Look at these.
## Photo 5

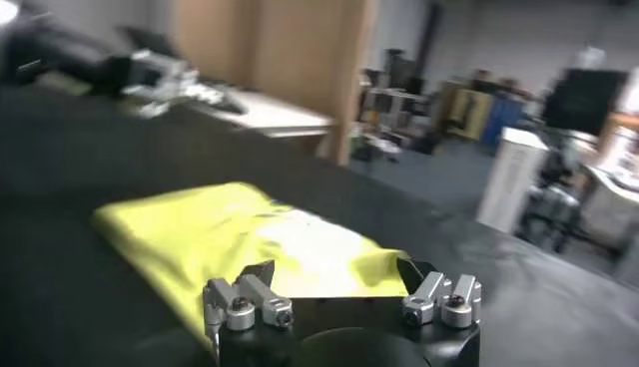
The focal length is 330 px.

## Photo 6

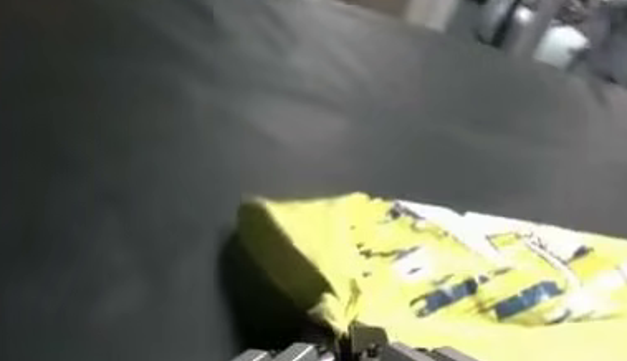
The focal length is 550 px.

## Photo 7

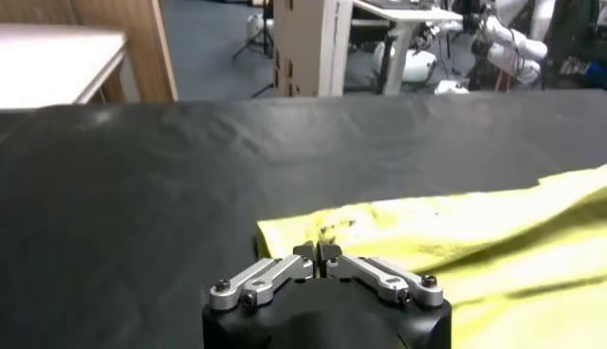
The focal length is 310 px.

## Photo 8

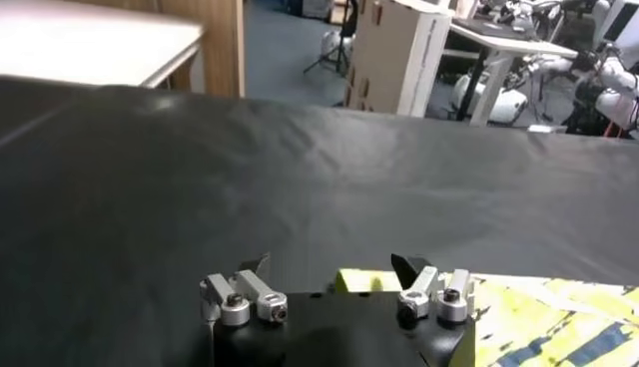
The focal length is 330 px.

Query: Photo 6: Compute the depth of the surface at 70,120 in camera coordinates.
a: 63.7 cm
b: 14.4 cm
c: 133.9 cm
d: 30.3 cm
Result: d
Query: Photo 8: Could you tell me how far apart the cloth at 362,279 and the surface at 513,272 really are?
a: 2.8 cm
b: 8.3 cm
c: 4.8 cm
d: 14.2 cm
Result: d
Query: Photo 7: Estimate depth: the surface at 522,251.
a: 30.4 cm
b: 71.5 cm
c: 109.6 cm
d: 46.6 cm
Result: a
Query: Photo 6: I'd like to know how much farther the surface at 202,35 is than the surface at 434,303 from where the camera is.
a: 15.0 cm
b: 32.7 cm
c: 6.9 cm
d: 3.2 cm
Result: a
